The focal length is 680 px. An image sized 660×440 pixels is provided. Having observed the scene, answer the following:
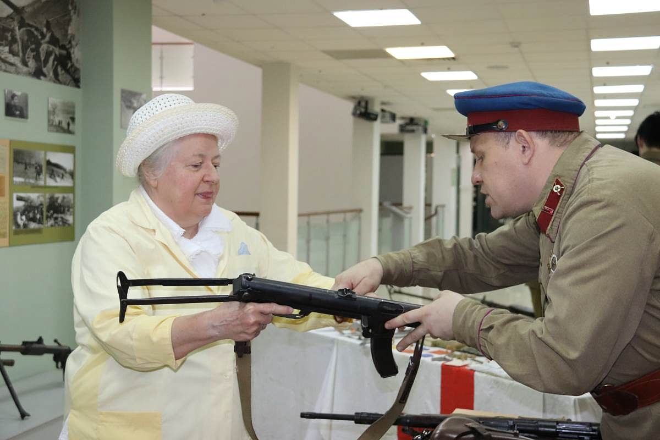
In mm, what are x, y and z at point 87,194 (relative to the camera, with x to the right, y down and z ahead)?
(-1928, -203, 5402)

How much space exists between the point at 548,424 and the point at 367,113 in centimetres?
1163

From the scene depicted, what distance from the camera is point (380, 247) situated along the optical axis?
1440cm

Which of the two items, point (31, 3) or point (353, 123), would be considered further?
point (353, 123)

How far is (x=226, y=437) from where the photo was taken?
80.2 inches

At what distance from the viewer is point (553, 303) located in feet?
4.86

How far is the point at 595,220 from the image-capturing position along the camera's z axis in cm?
145

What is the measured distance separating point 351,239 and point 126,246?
10.7m

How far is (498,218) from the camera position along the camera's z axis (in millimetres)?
1839

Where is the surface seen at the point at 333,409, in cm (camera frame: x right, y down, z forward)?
(2, 105, 375)

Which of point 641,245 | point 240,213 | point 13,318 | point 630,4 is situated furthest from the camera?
point 240,213

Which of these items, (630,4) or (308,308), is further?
(630,4)

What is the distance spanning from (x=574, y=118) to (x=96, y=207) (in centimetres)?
438

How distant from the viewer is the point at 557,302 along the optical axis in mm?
1470

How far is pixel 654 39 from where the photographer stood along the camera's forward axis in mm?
7684

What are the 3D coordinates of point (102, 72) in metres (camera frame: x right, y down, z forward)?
(-1.78, -1.16, 5.34)

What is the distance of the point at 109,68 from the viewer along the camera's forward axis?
5320mm

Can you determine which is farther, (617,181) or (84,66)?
(84,66)

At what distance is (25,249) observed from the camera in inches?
192

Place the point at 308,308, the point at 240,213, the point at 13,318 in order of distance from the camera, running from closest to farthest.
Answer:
the point at 308,308 → the point at 13,318 → the point at 240,213

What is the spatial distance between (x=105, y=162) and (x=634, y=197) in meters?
4.57

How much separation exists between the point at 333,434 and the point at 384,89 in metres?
9.50

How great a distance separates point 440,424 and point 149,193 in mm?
1162
